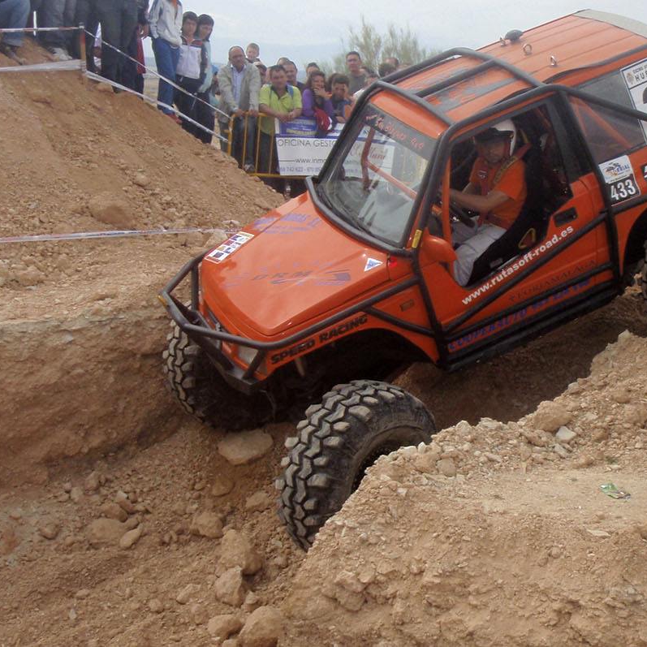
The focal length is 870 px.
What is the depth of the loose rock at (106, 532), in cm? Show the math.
Endpoints: (85, 532), (126, 531)
True size ≈ 24.6 cm
Size in the image = √((126 − 85)² + (532 − 531)²) = 41 px
Distance = focal length × true size ÷ size in the image = 870 × 24.6 ÷ 41 = 522.0 cm
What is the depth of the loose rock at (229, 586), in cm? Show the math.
Endpoints: (235, 566), (235, 606)
True size ≈ 21.2 cm
Size in the image = 606 − 566 = 40 px
Distance = focal length × true size ÷ size in the image = 870 × 21.2 ÷ 40 = 461.1 cm
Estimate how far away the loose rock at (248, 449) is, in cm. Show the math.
Endpoints: (218, 453), (273, 442)
True size ≈ 37.6 cm
Size in the image = √((273 − 218)² + (453 − 442)²) = 56 px
Distance = focal length × true size ÷ size in the image = 870 × 37.6 ÷ 56 = 584.1 cm
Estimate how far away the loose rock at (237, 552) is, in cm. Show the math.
Endpoints: (243, 532), (243, 574)
True size ≈ 23.5 cm
Size in the image = 574 − 532 = 42 px
Distance = focal length × true size ÷ size in the image = 870 × 23.5 ÷ 42 = 486.8 cm
